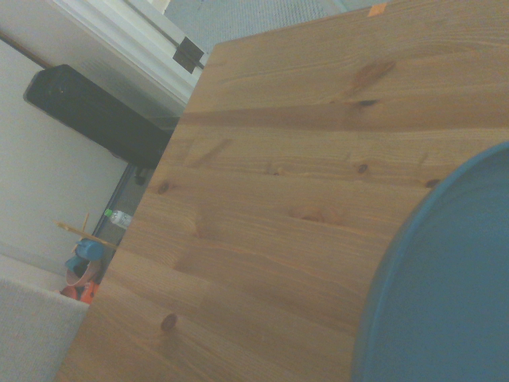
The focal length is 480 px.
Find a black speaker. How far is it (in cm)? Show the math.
Position in the image: (59, 91)
Opposite edges: (86, 135), (111, 95)
Size in pixels = sqrt((111 - 86)^2 + (135 - 95)^2) = 47 px
Real size ≈ 21.4 cm
Distance = focal length * real size / size in pixels = 480 * 21.4 / 47 = 218.6 cm
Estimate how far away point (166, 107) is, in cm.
231.8
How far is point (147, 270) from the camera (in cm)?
64.5
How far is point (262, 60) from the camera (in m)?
0.695
